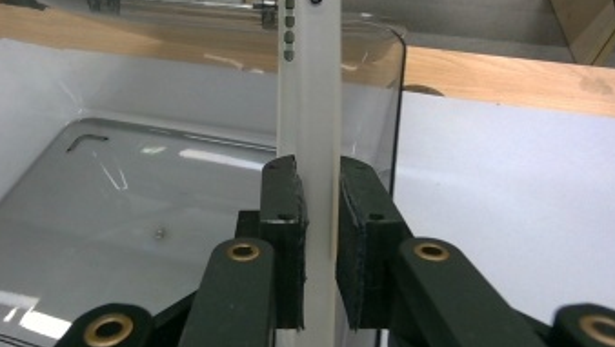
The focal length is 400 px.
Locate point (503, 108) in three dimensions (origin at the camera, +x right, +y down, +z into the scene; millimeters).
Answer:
(145, -49, 302)

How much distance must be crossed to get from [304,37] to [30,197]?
0.245m

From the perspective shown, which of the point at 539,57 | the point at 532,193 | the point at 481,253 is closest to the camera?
the point at 481,253

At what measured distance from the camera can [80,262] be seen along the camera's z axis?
0.211 metres

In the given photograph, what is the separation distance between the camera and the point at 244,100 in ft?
0.983

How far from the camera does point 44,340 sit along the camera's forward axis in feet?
0.606

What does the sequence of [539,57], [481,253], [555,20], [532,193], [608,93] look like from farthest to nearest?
[555,20], [539,57], [608,93], [532,193], [481,253]

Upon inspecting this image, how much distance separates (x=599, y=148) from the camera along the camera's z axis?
27.7 centimetres

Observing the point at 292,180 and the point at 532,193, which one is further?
the point at 532,193

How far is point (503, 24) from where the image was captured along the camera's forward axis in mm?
1508

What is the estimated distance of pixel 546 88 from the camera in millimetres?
346

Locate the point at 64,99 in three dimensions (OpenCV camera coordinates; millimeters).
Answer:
(-183, -56, 284)

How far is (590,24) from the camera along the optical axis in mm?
1318

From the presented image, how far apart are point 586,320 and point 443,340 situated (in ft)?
0.069

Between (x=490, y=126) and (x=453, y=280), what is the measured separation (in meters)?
0.253

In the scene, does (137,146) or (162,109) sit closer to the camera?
(137,146)

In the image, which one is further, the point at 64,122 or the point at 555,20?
the point at 555,20

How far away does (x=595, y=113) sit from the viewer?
326 mm

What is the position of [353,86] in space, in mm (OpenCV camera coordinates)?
(26, -49, 224)

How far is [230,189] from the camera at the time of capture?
246 mm

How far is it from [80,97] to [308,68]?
0.971 feet

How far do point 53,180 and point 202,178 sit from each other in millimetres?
99

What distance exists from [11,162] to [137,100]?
0.315ft
